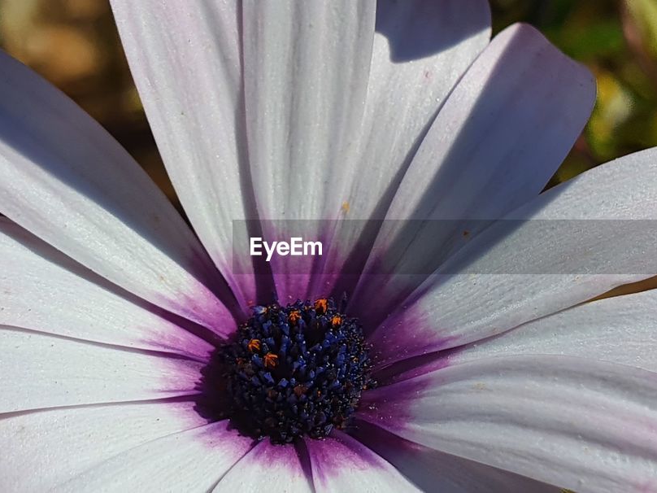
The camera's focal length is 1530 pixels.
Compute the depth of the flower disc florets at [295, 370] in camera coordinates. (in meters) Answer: Approximately 0.112 meters.
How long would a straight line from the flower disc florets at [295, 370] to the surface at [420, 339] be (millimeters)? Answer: Approximately 10 millimeters.
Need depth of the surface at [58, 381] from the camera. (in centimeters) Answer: Approximately 10.1 centimeters.
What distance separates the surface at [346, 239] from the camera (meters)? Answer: Approximately 0.116 meters.
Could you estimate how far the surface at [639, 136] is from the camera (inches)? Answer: Approximately 6.1 inches.
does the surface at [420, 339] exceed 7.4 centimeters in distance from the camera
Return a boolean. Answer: True
